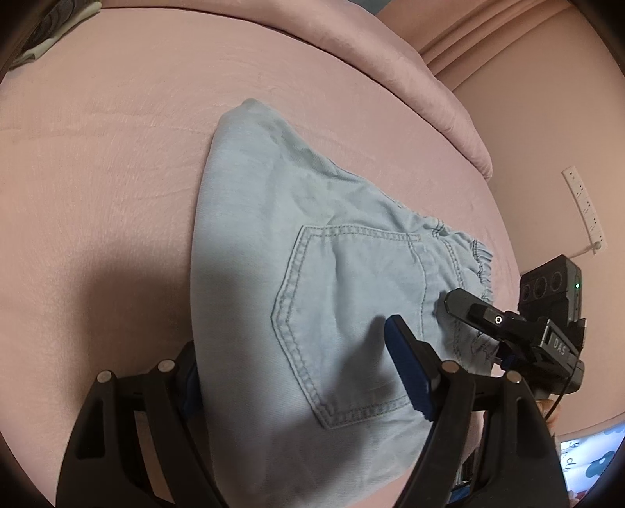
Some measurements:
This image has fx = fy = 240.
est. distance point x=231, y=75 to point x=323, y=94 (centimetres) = 11.8
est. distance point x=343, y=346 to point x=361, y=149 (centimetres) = 19.9
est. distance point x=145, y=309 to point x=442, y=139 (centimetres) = 64.6
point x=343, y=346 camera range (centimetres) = 11.2
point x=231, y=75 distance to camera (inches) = 6.7
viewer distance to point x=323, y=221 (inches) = 5.2
